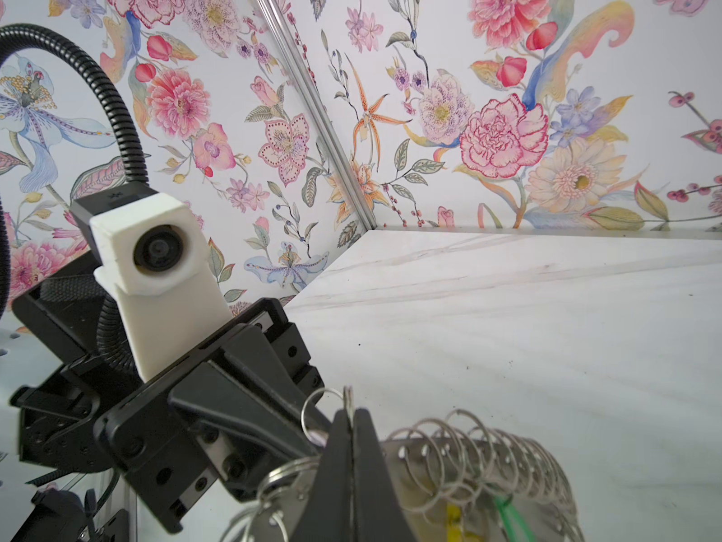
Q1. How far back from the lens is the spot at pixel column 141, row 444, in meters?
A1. 0.128

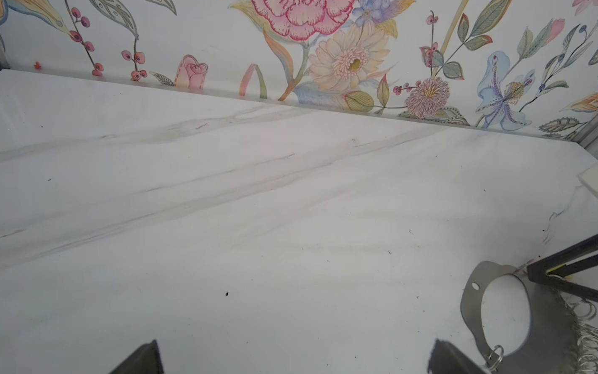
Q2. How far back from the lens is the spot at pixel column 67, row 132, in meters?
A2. 0.339

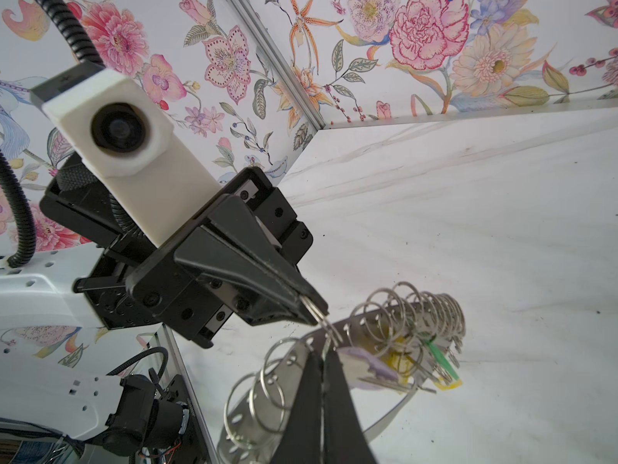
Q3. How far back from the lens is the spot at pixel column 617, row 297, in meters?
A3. 0.246

